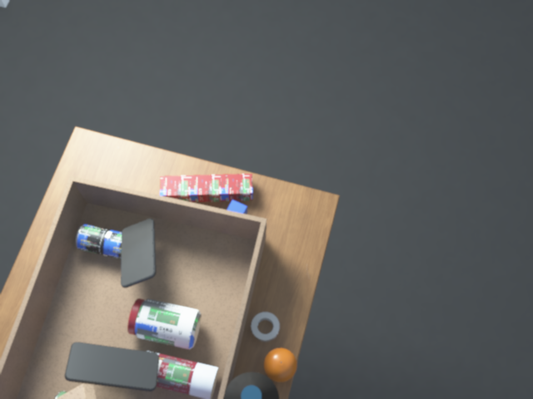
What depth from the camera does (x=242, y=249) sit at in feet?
4.43

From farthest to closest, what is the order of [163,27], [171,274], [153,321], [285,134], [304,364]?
[163,27], [285,134], [304,364], [171,274], [153,321]

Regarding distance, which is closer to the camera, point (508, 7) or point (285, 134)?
point (285, 134)

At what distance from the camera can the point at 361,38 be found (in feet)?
8.14

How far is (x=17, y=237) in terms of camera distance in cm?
215.6

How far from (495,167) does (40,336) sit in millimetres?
1654

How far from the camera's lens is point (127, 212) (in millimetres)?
1378

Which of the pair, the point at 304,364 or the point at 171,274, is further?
the point at 304,364

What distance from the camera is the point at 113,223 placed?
1368 millimetres

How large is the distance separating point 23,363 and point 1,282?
3.139ft

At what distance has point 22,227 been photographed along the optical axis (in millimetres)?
2169

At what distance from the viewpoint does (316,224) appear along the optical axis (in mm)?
1377

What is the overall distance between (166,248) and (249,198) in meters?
0.20

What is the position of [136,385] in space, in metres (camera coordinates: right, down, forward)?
(-0.231, 0.332, 1.150)

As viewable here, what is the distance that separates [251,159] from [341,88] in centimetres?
44.2

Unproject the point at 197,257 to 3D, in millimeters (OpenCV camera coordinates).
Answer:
(-143, 120, 1342)

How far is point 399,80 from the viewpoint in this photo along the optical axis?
2413 mm
